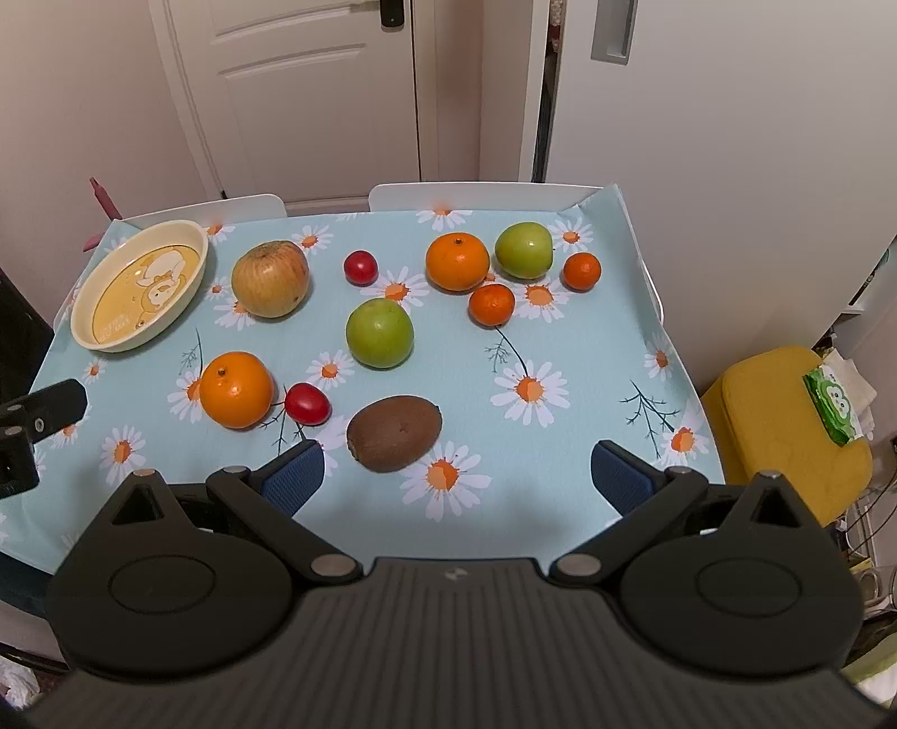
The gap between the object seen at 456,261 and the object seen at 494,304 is 2.1 centimetres.
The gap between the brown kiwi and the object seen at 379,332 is 4.1 centimetres.
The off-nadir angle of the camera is 33 deg.
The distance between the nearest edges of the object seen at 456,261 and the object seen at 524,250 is 1.3 centimetres.
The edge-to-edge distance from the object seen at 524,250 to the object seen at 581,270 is 1.6 centimetres.
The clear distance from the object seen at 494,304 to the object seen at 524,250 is 3.5 centimetres.
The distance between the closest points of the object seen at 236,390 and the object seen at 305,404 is 1.1 centimetres.
